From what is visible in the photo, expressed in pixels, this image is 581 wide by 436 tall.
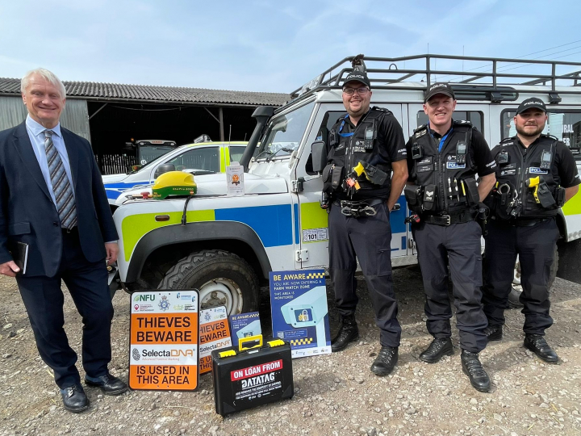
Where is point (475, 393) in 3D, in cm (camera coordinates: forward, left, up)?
(260, -124, -117)

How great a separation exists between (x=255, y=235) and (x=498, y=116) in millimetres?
2640

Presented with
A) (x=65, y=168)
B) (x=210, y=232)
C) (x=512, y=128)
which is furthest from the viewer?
(x=512, y=128)

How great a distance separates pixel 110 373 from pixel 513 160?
11.5ft

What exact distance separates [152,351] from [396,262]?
2164mm

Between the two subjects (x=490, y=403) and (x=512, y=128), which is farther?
(x=512, y=128)

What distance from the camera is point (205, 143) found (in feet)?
20.9

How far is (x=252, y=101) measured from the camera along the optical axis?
1552cm

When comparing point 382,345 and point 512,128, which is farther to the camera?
point 512,128

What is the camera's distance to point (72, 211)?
244 centimetres

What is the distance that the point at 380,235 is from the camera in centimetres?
286

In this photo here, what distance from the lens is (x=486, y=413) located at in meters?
2.39

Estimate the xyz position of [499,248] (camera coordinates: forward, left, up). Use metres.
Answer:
(3.16, -1.70, -0.25)

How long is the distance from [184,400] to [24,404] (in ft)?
3.46

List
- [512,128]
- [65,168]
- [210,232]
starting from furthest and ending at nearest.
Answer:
[512,128], [210,232], [65,168]

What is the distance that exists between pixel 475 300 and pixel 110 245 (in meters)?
2.60

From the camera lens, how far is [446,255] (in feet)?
9.74

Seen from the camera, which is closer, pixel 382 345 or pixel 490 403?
pixel 490 403

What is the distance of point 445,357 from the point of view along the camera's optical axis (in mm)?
3082

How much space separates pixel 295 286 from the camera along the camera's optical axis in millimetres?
3124

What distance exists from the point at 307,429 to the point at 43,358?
1.75 m

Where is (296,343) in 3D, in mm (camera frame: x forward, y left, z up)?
(3120, -48, -1011)

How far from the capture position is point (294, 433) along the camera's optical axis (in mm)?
2258
